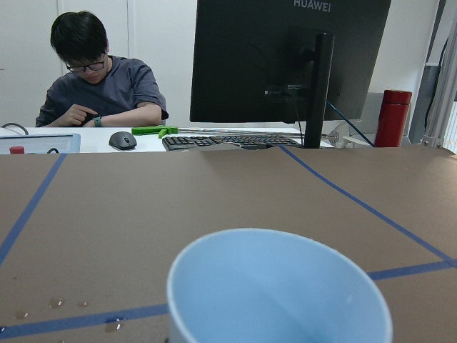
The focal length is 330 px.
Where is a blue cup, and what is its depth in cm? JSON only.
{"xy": [243, 285], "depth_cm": 17.3}
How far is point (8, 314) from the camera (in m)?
0.225
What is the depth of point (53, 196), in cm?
40.8
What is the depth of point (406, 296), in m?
0.266
